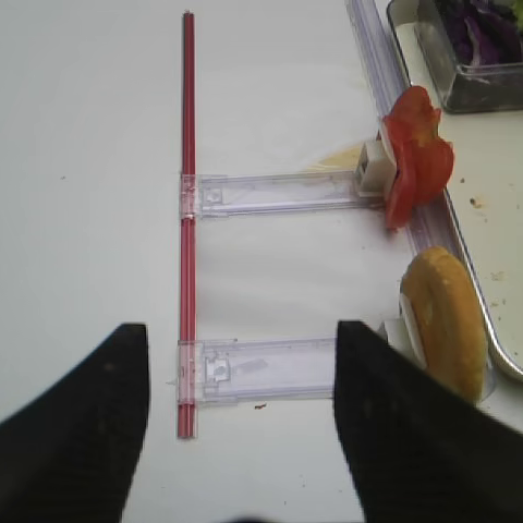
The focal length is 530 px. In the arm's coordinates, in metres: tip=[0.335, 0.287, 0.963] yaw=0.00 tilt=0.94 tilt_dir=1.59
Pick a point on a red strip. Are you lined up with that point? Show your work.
Red strip: at (187, 242)
Where the gripper would land if lowered straight down: (248, 491)
Gap right in the image ≈ -0.040 m
Gap up in the image ≈ 0.163 m
Image right, in the arm's axes = (cos(yaw), sin(yaw)) = (cos(0.00), sin(0.00)) = (1.000, 0.000)
Image up, in the arm's axes = (-sin(yaw), cos(yaw)) = (0.000, 1.000)
Move = gap right × image right + gap up × image up = -0.040 × (1.000, 0.000) + 0.163 × (0.000, 1.000) = (-0.040, 0.163) m
New position = tip + move = (0.335, 0.287) + (-0.040, 0.163) = (0.295, 0.450) m
Length of the move = √((-0.040)² + 0.163²) = 0.168 m
Lined up (within 0.02 m)? 0.168 ≥ 0.02, so no
